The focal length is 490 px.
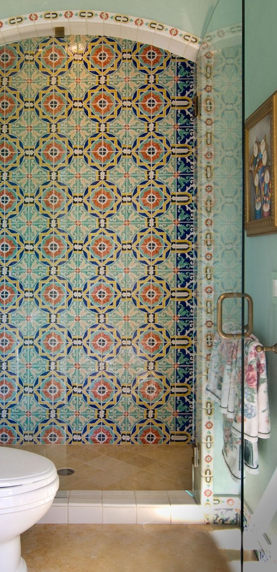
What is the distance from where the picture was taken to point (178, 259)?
3230 mm

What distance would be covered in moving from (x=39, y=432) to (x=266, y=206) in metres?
1.47

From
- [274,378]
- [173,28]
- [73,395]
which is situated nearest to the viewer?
[274,378]

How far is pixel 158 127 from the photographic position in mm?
3203

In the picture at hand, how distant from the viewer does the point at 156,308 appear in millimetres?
3244

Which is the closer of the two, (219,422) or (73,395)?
(219,422)

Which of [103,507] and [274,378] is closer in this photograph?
[274,378]

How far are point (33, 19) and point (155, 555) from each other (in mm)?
2456

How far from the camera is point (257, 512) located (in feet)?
5.20

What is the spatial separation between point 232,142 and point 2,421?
163 cm

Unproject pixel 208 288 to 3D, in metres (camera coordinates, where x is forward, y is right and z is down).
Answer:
(2.19, 0.31, 0.01)

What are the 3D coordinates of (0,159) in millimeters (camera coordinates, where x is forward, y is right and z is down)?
(2303, -649, -599)

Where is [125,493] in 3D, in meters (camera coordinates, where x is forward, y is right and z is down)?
(2.42, -0.07, 1.03)

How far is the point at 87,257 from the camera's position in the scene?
3178 mm

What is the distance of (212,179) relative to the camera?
84.2 inches

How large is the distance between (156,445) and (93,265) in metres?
1.27

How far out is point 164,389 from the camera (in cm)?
327

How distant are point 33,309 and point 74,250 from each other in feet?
1.65

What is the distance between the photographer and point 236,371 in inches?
65.3

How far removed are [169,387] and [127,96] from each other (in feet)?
6.35

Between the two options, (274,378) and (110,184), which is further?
(110,184)

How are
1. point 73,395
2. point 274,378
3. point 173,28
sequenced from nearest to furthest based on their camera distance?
1. point 274,378
2. point 173,28
3. point 73,395

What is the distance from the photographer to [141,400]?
327 centimetres
